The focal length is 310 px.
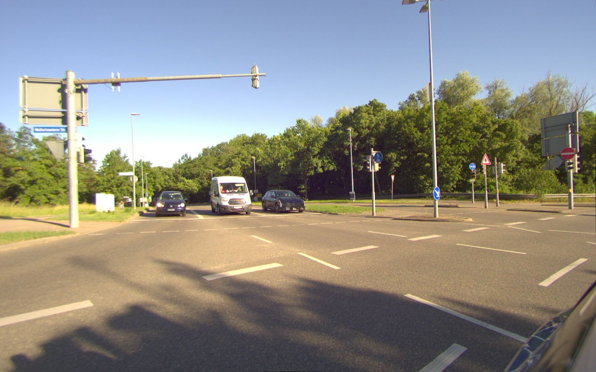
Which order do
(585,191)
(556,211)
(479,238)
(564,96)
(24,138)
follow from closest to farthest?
(479,238) < (556,211) < (585,191) < (564,96) < (24,138)

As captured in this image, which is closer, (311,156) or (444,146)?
(444,146)

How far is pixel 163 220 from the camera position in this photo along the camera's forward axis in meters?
14.6

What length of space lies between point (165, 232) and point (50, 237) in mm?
2988

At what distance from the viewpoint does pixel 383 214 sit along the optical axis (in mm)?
16474

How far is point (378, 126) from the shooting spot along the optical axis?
38.3 meters

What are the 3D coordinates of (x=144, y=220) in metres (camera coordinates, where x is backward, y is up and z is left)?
(-14.69, -1.74, 7.12)

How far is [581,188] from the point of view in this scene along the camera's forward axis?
33.3 m

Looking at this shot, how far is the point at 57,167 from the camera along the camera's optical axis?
57038 mm

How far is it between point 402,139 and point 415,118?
307cm

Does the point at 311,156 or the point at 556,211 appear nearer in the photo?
the point at 556,211

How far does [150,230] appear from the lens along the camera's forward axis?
10.6 metres

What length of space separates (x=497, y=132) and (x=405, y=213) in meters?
27.3

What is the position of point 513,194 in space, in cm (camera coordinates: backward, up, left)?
(-2942, -109, -2097)

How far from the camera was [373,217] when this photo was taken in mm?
15285

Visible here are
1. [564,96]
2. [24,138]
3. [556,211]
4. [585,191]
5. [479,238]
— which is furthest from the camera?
[24,138]

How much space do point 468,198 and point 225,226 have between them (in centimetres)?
2948

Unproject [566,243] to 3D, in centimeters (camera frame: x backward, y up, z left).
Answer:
(-814, -155, -721)

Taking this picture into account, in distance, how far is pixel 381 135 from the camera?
46628 millimetres

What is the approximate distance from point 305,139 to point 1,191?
55.8m

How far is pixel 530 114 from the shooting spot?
45619mm

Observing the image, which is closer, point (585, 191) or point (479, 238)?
point (479, 238)

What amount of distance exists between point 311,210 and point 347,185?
31.7m
